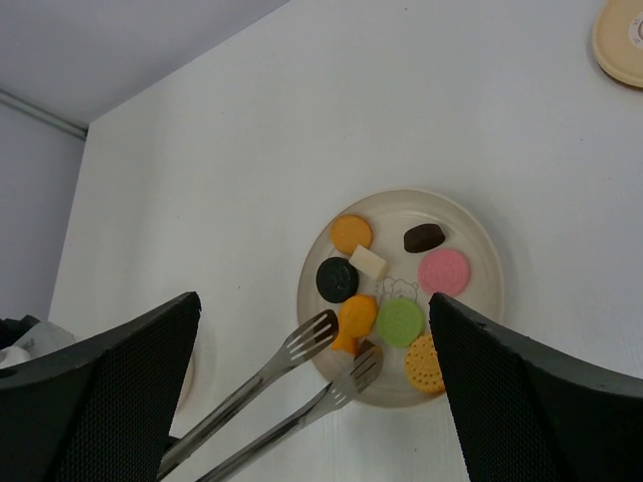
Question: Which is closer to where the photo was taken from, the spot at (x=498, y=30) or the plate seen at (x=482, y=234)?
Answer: plate seen at (x=482, y=234)

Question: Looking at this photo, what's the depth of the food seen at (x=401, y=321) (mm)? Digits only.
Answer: 347

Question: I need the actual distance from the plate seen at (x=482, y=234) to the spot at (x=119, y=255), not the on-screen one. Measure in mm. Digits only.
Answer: 591

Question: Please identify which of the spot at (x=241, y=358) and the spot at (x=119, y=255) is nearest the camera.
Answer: spot at (x=241, y=358)

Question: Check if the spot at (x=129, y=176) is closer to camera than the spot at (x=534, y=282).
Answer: No

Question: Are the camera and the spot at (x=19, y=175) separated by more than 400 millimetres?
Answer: Yes

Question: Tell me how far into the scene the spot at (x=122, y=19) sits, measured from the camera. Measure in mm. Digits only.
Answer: 647

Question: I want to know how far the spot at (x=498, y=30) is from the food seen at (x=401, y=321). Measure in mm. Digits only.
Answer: 300

